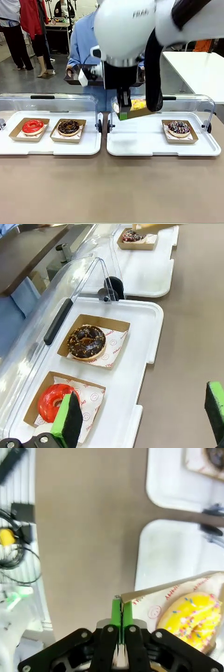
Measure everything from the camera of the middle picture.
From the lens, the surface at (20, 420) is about 17.8 inches away.
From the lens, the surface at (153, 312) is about 23.1 inches away.
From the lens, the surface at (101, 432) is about 17.1 inches away.
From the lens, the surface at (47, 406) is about 17.7 inches away.
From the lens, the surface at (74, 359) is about 20.8 inches away.
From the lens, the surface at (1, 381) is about 13.5 inches away.
